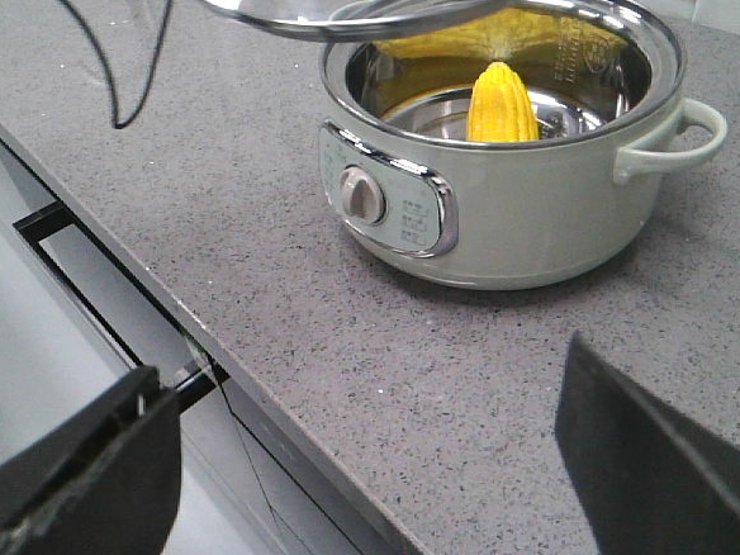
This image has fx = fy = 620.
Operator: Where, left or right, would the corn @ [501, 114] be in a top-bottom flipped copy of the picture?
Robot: Right.
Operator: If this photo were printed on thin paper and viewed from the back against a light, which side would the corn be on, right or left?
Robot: Left.
